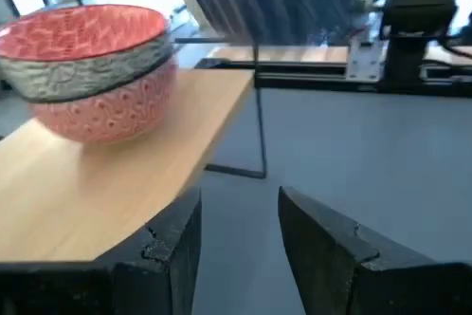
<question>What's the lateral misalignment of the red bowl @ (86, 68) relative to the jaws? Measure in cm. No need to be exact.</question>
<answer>8 cm to the left</answer>
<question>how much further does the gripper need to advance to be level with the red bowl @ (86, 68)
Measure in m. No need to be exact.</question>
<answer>0.08 m</answer>
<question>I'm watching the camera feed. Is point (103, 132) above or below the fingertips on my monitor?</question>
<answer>above</answer>
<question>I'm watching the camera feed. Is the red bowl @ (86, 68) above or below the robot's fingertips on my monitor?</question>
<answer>above</answer>
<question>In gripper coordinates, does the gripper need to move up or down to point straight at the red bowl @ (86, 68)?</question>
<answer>up</answer>
